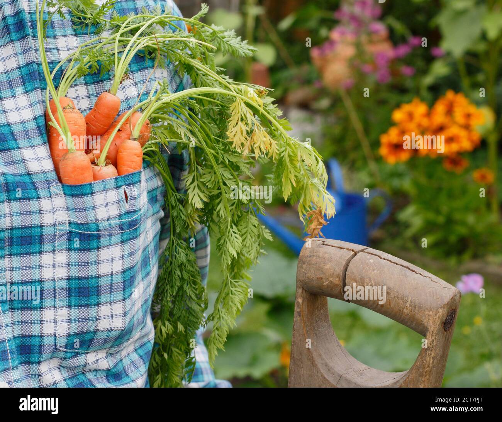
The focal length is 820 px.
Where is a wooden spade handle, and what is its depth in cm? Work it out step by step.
Pixel: (396, 303)
Edges: (295, 305), (453, 326)
Size in the image = √((453 − 295)² + (326 − 305)²) = 159 px
Physical size ≈ 11.8 cm
Depth = focal length × physical size ÷ size in the image = 820 × 11.8 ÷ 159 = 60.9 cm
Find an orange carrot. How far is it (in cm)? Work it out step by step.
Pixel: (75, 133)
Edges: (55, 172), (77, 110)
Size in the image = √((77 − 55)² + (172 − 110)²) = 66 px
Physical size ≈ 4.8 cm
Depth = focal length × physical size ÷ size in the image = 820 × 4.8 ÷ 66 = 59.6 cm
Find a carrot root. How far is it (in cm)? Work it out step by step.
Pixel: (102, 114)
Edges: (90, 135), (113, 95)
Size in the image = √((113 − 90)² + (135 − 95)²) = 46 px
Physical size ≈ 3.5 cm
Depth = focal length × physical size ÷ size in the image = 820 × 3.5 ÷ 46 = 62.4 cm
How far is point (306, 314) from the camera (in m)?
0.646
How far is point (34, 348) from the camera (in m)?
0.600
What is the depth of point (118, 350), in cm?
63.3
